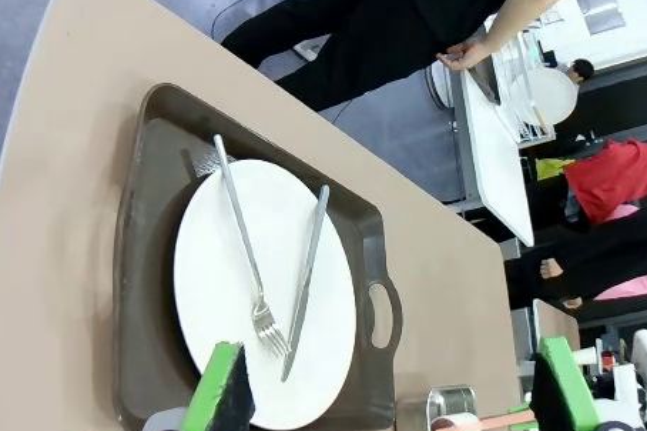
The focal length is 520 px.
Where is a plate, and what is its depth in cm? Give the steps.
Position in the image: (237, 288)
Opposite edges: (234, 161), (293, 427)
Size in the image = √((293 - 234)² + (427 - 161)²) = 272 px
True size ≈ 25.2 cm
Depth = focal length · true size / size in the image = 520 · 25.2 / 272 = 48.2 cm
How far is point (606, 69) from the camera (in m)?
3.911
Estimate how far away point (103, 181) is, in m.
0.355
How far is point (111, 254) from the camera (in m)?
0.349
